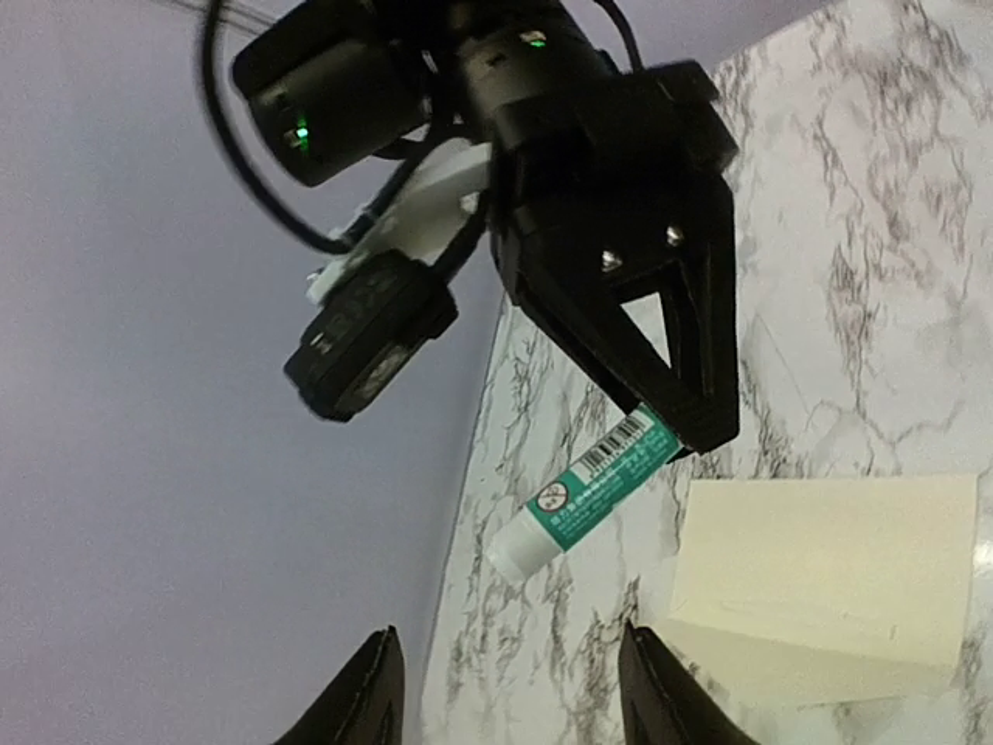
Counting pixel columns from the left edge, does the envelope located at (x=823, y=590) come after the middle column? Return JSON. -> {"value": "yes"}
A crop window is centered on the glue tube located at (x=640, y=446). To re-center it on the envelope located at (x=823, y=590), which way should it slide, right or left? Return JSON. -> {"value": "right"}
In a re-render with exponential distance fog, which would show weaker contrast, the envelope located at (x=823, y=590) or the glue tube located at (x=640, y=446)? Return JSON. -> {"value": "the envelope"}
